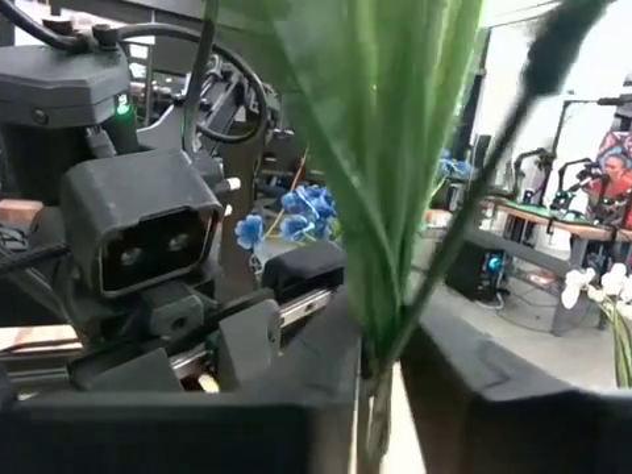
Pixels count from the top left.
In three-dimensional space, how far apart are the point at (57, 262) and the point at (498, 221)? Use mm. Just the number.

3963

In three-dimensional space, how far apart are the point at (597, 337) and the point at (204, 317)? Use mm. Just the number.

3674

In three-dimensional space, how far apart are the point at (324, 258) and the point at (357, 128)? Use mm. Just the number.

159

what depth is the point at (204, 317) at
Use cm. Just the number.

19.3

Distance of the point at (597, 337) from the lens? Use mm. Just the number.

3067

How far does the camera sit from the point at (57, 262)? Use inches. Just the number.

8.3

